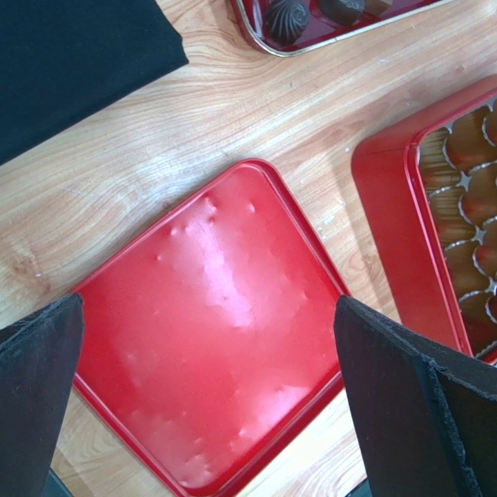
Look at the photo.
Prompt: Which one is less far from the gripper tips: the chocolate seen at <291, 28> or the dark red tray seen at <208, 378>?
(A) the chocolate (B) the dark red tray
Response: B

Prompt: Identify whether the red box seen at <478, 173> is left or right of the gripper in the image.
(A) left (B) right
Response: B

Prompt: Tool tip moves 300 mm along its heading. Still short of the red box seen at <478, 173> afterwards?
(A) No (B) Yes
Response: A

